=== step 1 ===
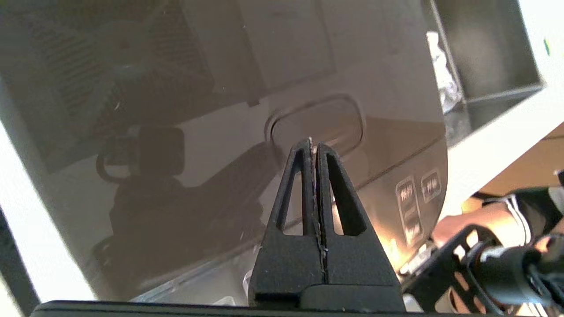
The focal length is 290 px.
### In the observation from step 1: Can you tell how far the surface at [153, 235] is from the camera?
The depth is 13.7cm.

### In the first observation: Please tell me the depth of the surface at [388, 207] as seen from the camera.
18.1cm.

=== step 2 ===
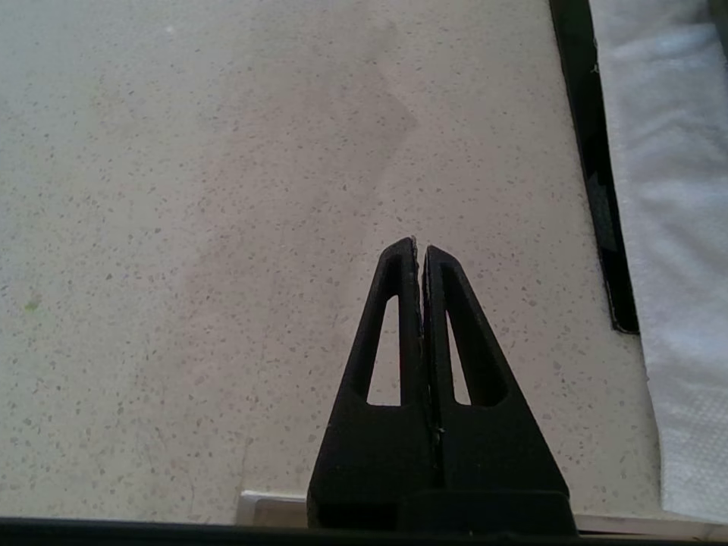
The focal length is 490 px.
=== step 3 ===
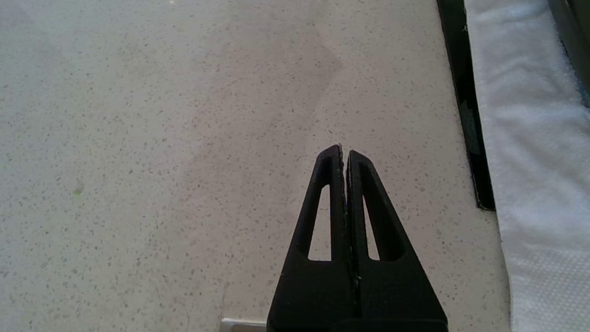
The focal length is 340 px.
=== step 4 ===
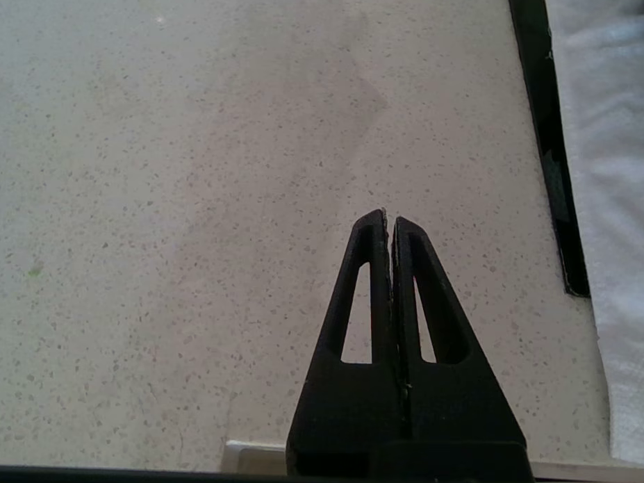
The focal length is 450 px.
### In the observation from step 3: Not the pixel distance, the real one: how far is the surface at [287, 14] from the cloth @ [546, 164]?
I get 31.2cm.

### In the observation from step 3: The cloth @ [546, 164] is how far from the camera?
Depth: 28.9cm.

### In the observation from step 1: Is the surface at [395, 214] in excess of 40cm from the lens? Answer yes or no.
No

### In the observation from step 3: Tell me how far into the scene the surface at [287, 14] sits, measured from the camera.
Roughly 40.5cm from the viewpoint.

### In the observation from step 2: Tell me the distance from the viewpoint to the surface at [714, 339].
27.5cm, roughly.

